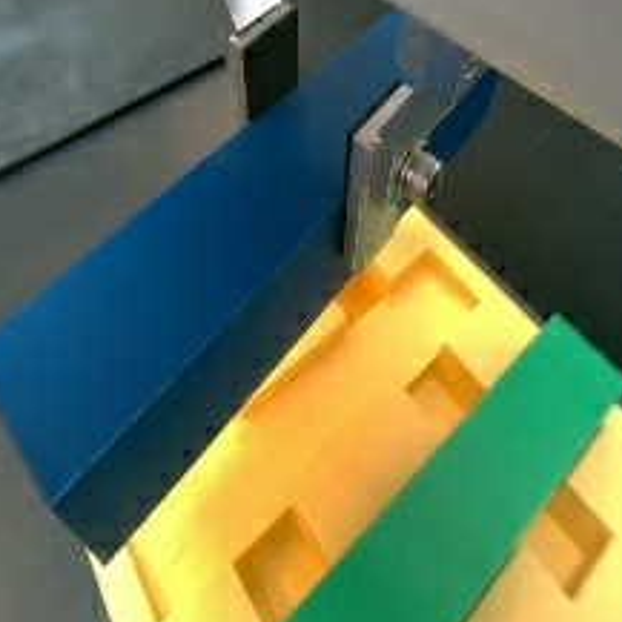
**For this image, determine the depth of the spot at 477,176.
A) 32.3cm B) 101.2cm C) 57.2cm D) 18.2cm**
A) 32.3cm

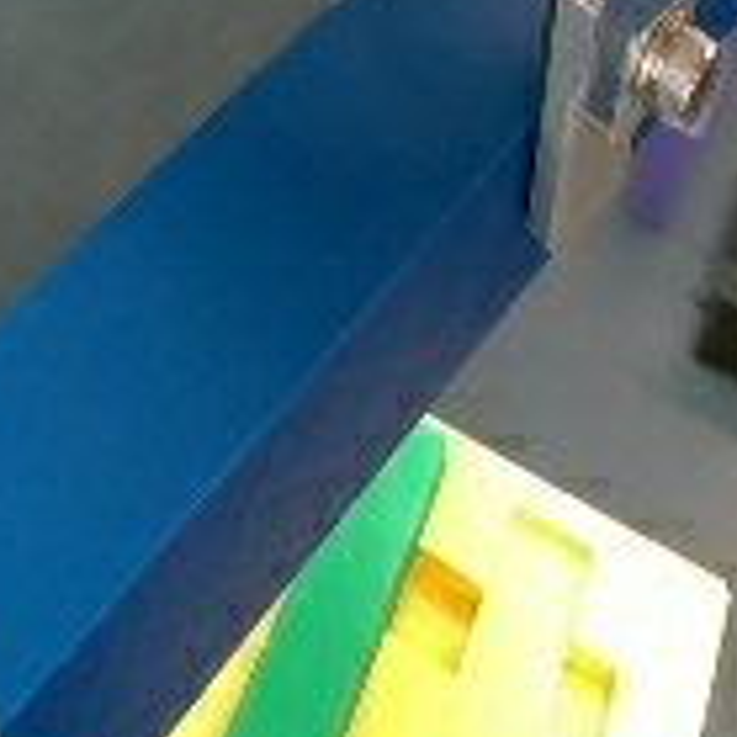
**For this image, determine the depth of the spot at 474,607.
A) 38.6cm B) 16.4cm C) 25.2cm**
A) 38.6cm

